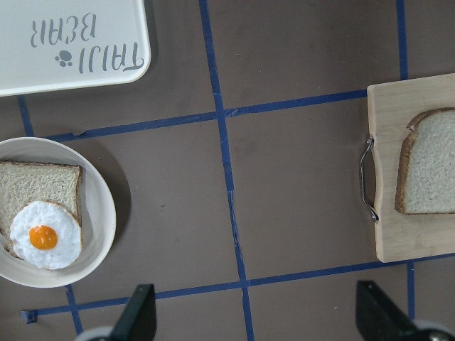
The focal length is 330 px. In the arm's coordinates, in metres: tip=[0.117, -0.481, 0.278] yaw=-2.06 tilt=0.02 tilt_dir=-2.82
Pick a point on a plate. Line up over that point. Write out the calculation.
Plate: at (97, 202)
Where the gripper would land: (234, 187)
Offset right in the image: about -0.181 m
Offset up in the image: about -0.015 m
Image right, in the arm's axes = (cos(yaw), sin(yaw)) = (cos(-2.06), sin(-2.06)) = (-0.470, -0.883)
Image up, in the arm's axes = (-sin(yaw), cos(yaw)) = (0.883, -0.470)
Move = offset right * image right + offset up * image up = -0.181 * (-0.470, -0.883) + (-0.015) * (0.883, -0.470) = (0.072, 0.167) m
New position = tip + move = (0.117, -0.481) + (0.072, 0.167) = (0.189, -0.314) m
Length of the move = sqrt(0.072^2 + 0.167^2) = 0.182 m
Already lined up (within 0.02 m)? 0.182 >= 0.02, so no
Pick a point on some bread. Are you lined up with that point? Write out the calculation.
Bread: at (425, 182)
Where the gripper would land: (234, 187)
Offset right in the image: about 0.240 m
Offset up in the image: about 0.004 m
Image right, in the arm's axes = (cos(yaw), sin(yaw)) = (cos(-2.06), sin(-2.06)) = (-0.470, -0.883)
Image up, in the arm's axes = (-sin(yaw), cos(yaw)) = (0.883, -0.470)
Move = offset right * image right + offset up * image up = 0.240 * (-0.470, -0.883) + 0.004 * (0.883, -0.470) = (-0.109, -0.214) m
New position = tip + move = (0.117, -0.481) + (-0.109, -0.214) = (0.008, -0.695) m
Length of the move = sqrt((-0.109)^2 + (-0.214)^2) = 0.240 m
Lined up (within 0.02 m)? 0.240 >= 0.02, so no
